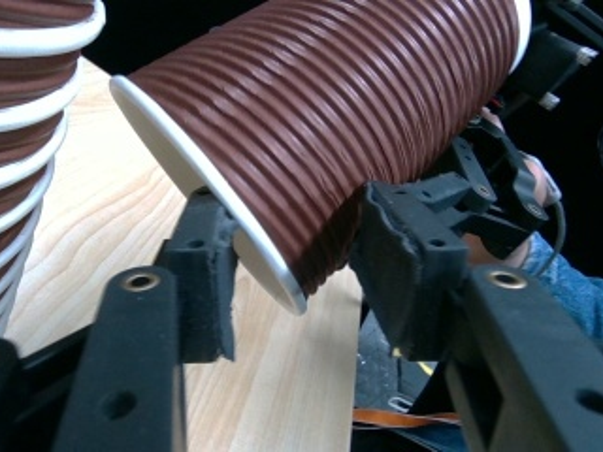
<question>Give me the range from the camera to the single brown ribbed paper cup located at <360, 113>. Use centimetres. No need to be exact. Write numbers in words.</question>
<answer>ten centimetres</answer>
<question>What depth does the camera see the point at <375, 193> at? Use centimetres. No need to be exact. Write numbers in words.</question>
<answer>ten centimetres</answer>
<question>How far does the point at <387, 371> sit from the single brown ribbed paper cup located at <360, 113>? Use centimetres. No need to be exact. Write numbers in words.</question>
<answer>one hundred seventeen centimetres</answer>
<question>What's the range from the camera to the point at <387, 371>? Use centimetres. No need to be exact. Write numbers in words.</question>
<answer>one hundred seventeen centimetres</answer>
<question>What's the depth to the point at <364, 383>? Use centimetres. No need to be exact. Write numbers in words.</question>
<answer>one hundred nine centimetres</answer>
